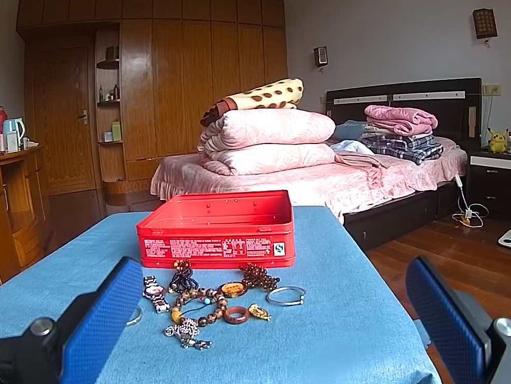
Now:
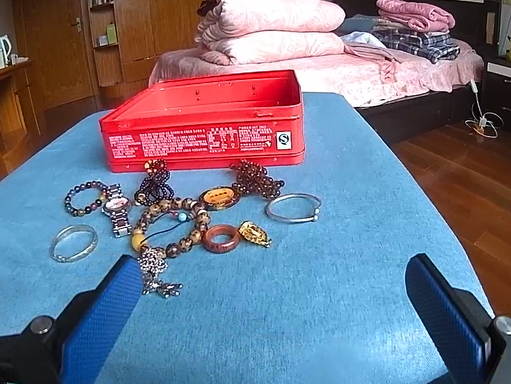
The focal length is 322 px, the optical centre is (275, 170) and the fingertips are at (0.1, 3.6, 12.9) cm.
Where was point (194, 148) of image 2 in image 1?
[211, 253]
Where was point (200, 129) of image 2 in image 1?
[217, 239]
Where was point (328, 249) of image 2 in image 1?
[310, 320]
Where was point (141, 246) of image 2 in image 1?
[180, 318]
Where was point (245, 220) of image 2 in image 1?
[252, 303]
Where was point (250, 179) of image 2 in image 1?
[254, 277]
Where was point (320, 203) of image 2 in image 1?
[305, 292]
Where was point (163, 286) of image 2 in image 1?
[198, 342]
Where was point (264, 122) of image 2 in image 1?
[264, 236]
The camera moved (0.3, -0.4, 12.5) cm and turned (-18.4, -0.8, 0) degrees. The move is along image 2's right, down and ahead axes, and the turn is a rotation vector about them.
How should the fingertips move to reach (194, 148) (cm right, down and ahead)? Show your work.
In image 1: (211, 253)
Lens distortion: small
With the camera's turn undone = (211, 253) rotated by (18.4, 0.8, 0) degrees = (217, 148)
Disparity in x = 217 - 194 = 23 px
Pixels from centre = 217 - 275 = -58 px
Depth = (focal length * move right - pixels from centre * move ahead) / disparity = (322 * 0.3 - (-58) * 12.5) / 23 = (96.6 - (-725)) / 23 = 821.6 / 23 = 35.7 cm
Right of the camera: about -9.2 cm
Down from the camera: about -2.5 cm
From the fingertips = (right, down, depth) - fingertips = (-9.2, -2.5, 35.7) - (0.1, 3.6, 12.9) = (-9.3, -6.1, 22.8) cm
Between the fingers? no
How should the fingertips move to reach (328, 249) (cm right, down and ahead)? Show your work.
In image 1: (310, 320)
Lens distortion: too large to triangulate
Depth by eye: about 23.1 cm
Right of the camera: about 4.0 cm
Down from the camera: about 5.8 cm
From the fingertips = (right, down, depth) - fingertips = (4.0, 5.8, 23.1) - (0.1, 3.6, 12.9) = (3.9, 2.2, 10.2) cm
Between the fingers? no
